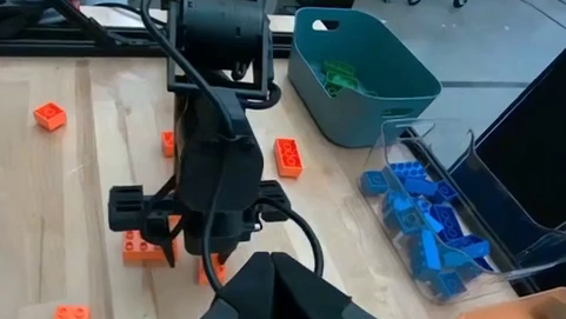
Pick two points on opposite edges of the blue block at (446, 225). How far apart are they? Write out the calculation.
Physical size ≈ 5.5 cm
Edge pixels: (439, 205), (452, 239)
Size in the image = √((452 - 439)² + (239 - 205)²) = 36 px
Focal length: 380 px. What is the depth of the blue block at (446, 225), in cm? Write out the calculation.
Distance from the camera = focal length × physical size / size in the image = 380 × 5.5 / 36 = 58.1 cm
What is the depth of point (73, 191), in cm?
49.9
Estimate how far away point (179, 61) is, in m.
0.261
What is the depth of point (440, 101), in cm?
244.7
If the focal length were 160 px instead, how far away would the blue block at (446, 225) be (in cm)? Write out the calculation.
Distance from the camera = focal length × physical size / size in the image = 160 × 5.5 / 36 = 24.4 cm
